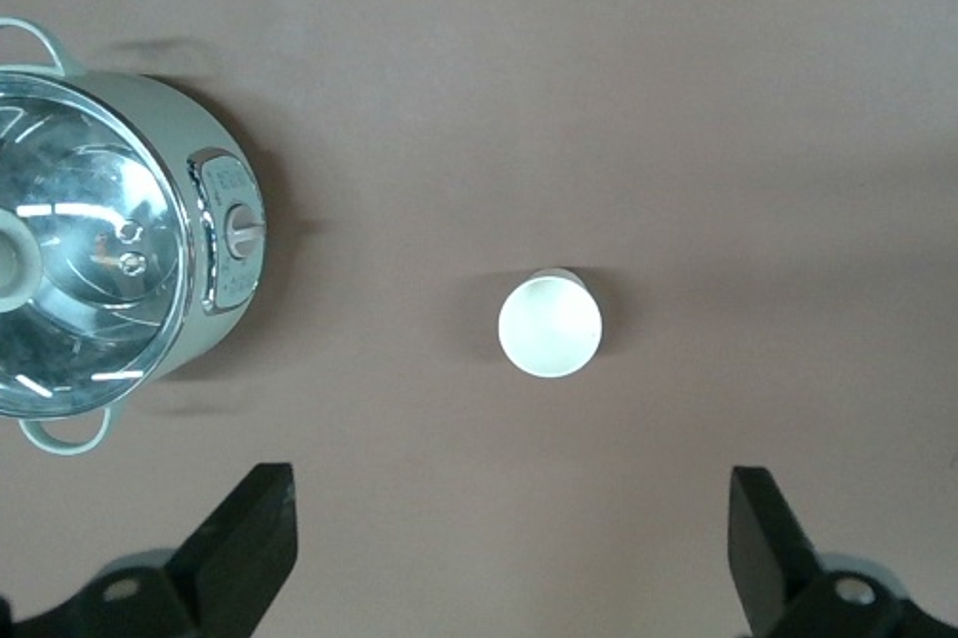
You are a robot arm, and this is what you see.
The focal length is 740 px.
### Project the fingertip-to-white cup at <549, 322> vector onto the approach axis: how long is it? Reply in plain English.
Around 15.0 inches to go.

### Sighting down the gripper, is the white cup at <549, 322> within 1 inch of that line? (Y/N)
N.

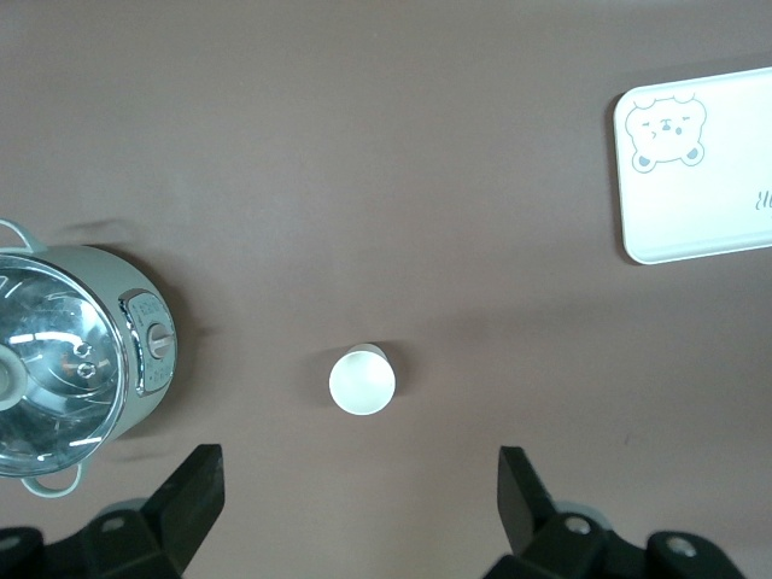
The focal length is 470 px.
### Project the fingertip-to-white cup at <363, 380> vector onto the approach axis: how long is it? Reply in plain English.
Around 14.7 inches to go.

